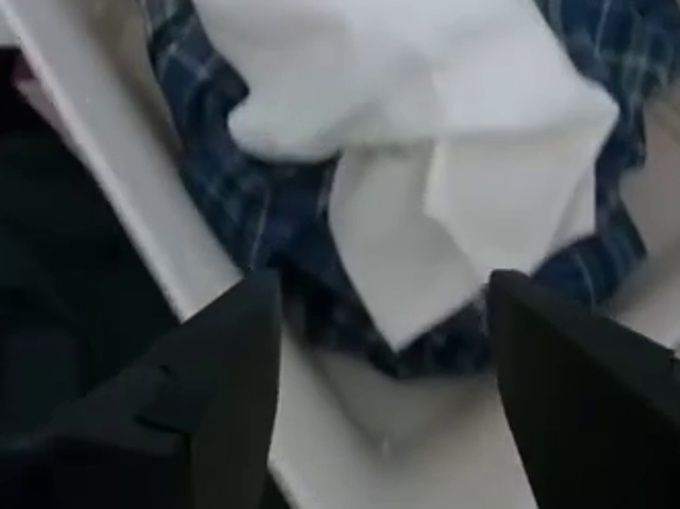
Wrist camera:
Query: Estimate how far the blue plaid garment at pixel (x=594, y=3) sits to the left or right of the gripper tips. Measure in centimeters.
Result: Right by 13.4 cm.
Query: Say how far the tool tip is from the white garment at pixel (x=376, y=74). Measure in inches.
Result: ~7.7 in.
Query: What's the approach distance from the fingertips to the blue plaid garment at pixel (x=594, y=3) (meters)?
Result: ~0.259 m.
